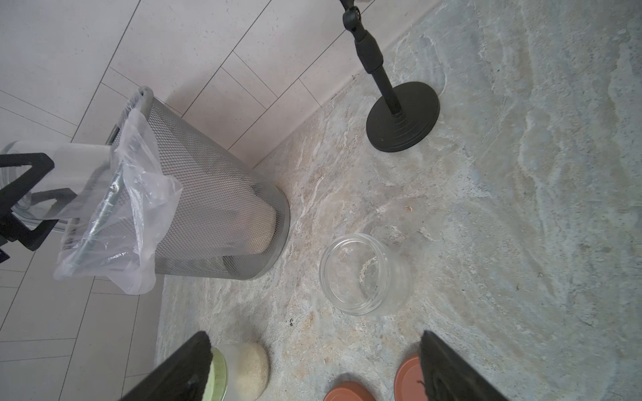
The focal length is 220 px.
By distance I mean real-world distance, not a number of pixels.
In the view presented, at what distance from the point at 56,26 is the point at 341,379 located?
2.128ft

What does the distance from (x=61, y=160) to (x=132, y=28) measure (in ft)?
0.781

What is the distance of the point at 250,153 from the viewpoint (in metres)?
0.608

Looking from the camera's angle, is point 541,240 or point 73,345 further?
point 73,345

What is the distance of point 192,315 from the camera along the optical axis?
1.919ft

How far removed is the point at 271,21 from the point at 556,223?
0.491m

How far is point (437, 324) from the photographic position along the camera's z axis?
0.265 metres

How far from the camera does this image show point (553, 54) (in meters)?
0.273

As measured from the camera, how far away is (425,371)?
8.7 cm

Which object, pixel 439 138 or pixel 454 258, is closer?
pixel 454 258

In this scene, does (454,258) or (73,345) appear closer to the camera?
(454,258)

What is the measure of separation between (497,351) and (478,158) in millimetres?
208

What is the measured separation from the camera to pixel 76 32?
1.161 feet

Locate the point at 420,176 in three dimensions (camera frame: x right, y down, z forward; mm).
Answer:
(160, -48, 328)

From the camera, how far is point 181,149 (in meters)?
0.294

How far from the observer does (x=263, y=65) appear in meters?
0.450

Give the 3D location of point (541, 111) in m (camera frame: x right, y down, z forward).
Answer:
(0.271, -0.111, 0.263)
